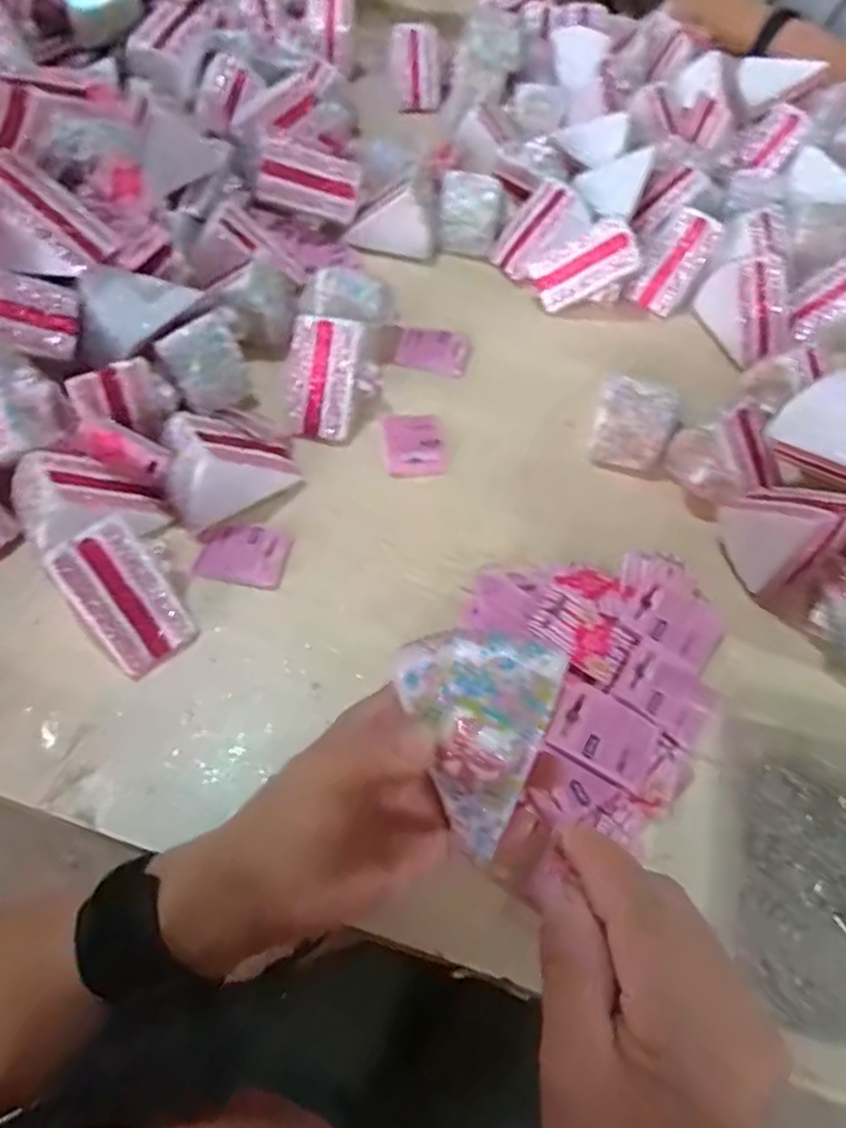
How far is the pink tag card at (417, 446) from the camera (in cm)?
53.8
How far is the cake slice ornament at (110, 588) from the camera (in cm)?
41.1
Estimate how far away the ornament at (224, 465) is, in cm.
47.5
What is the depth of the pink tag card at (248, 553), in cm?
47.1
